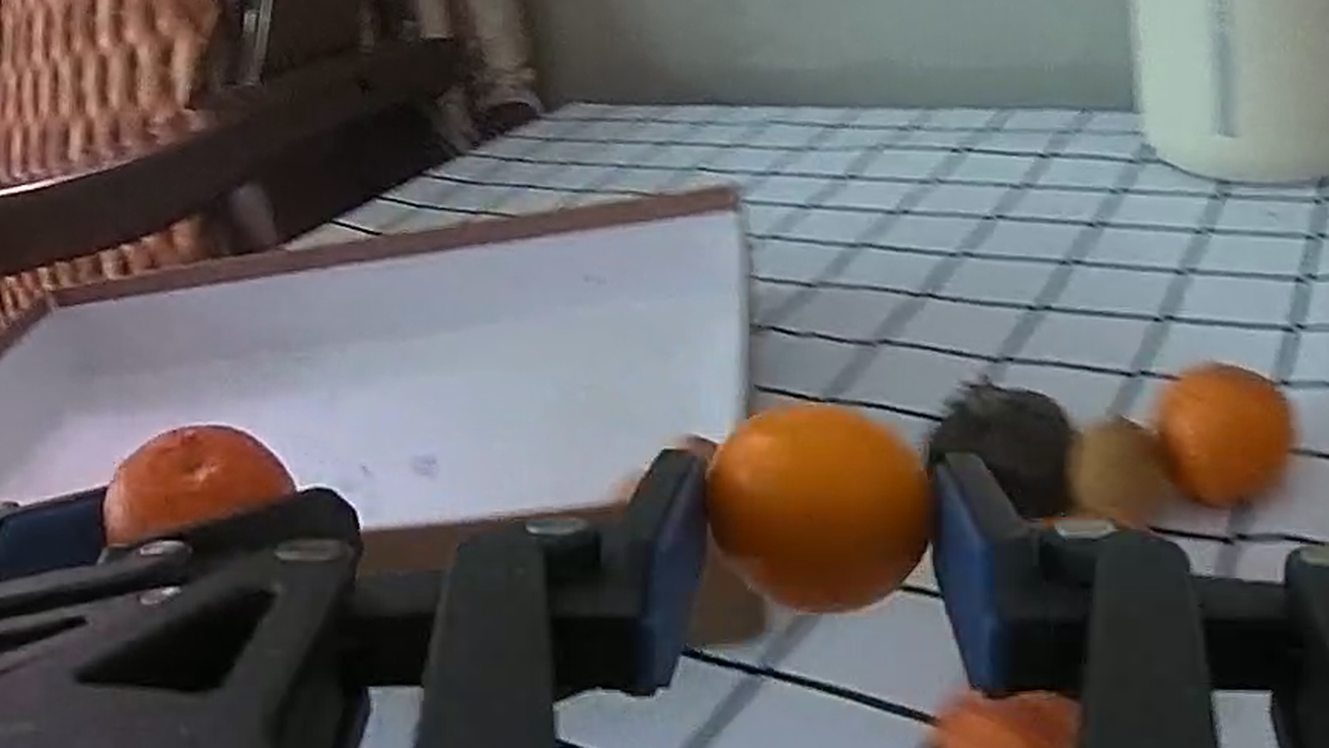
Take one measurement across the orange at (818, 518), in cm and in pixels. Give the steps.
True size ~ 2.4 cm
Opposite edges: (818, 406), (818, 611)
Size in pixels = 611 - 406 = 205 px
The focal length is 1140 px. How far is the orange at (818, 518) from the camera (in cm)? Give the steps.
Distance = focal length * true size / size in pixels = 1140 * 2.4 / 205 = 13.3 cm
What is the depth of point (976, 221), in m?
0.502
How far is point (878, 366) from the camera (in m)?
0.392
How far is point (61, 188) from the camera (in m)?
0.521
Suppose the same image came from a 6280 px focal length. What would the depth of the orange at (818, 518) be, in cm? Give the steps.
Distance = focal length * true size / size in pixels = 6280 * 2.4 / 205 = 73.5 cm
